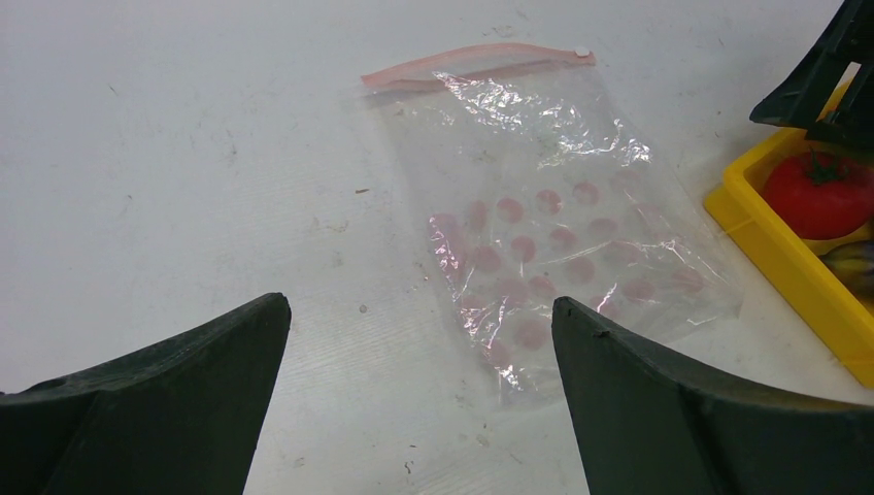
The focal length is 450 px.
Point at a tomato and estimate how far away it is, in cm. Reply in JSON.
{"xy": [817, 191], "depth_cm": 38.7}
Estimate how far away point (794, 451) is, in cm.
4.9
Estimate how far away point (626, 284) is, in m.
0.409
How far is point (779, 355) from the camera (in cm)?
40.2
